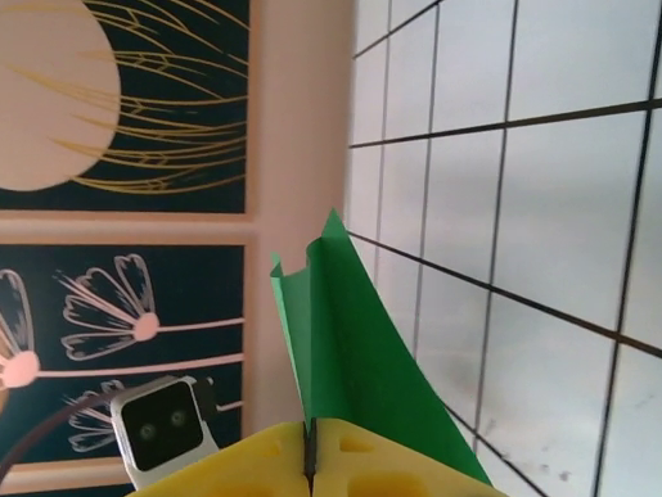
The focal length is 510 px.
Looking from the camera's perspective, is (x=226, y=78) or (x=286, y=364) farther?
(x=286, y=364)

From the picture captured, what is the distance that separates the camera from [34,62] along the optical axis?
0.59 meters

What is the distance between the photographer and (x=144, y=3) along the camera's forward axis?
61.7 cm

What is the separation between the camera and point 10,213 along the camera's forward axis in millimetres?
612

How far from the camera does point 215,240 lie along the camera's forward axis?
2.243 feet

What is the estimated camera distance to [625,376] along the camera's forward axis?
227 mm

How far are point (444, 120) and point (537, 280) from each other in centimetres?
15.5

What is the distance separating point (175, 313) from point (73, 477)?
0.844 feet

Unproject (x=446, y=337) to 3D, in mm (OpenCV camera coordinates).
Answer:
(86, 66, 381)

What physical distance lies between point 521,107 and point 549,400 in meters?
0.16

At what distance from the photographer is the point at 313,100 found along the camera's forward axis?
0.68m

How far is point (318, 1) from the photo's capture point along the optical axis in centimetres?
67.1

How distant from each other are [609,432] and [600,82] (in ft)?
0.53

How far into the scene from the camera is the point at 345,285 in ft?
0.43

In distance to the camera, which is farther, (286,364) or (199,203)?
(286,364)

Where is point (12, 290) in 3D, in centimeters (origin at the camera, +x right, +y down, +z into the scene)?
(-41.0, 5.4, 62.3)

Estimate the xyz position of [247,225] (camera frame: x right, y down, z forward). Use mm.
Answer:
(-115, -31, 692)

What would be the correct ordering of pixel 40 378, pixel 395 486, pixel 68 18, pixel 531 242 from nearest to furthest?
1. pixel 395 486
2. pixel 531 242
3. pixel 68 18
4. pixel 40 378

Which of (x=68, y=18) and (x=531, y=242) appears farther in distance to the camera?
(x=68, y=18)

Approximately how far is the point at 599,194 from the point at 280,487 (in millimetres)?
226

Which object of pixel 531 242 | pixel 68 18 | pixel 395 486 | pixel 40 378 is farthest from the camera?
pixel 40 378

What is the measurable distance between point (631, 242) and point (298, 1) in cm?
56.9

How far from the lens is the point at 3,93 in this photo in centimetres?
59.1
